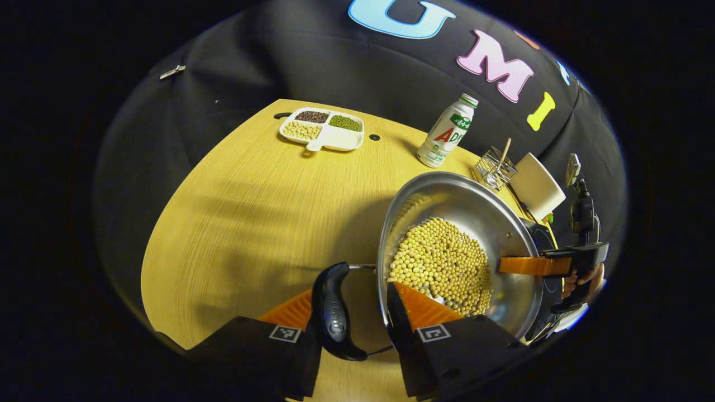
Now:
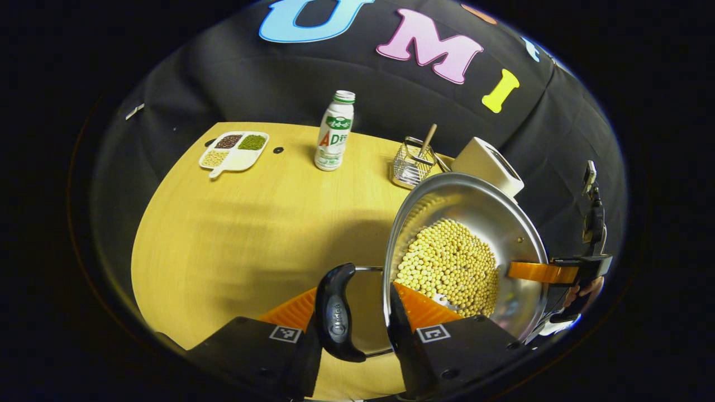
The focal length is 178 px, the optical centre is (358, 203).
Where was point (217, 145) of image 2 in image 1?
[297, 118]
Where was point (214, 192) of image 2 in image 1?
[312, 170]
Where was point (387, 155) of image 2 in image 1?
[466, 160]
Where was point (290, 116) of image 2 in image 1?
[365, 107]
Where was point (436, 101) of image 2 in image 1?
[494, 115]
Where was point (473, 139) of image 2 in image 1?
[529, 155]
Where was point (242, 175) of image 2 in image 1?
[345, 156]
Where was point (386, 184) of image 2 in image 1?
hidden
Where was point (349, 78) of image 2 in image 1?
[428, 80]
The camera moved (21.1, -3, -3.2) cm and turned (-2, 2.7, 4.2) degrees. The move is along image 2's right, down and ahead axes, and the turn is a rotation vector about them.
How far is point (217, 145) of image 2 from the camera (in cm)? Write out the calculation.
Match in image 1: (297, 118)
Lens distortion: too large to triangulate
Estimated depth ≈ 33.3 cm
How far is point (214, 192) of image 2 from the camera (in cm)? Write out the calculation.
Match in image 1: (312, 170)
Lens distortion: too large to triangulate
Estimated depth ≈ 27.9 cm
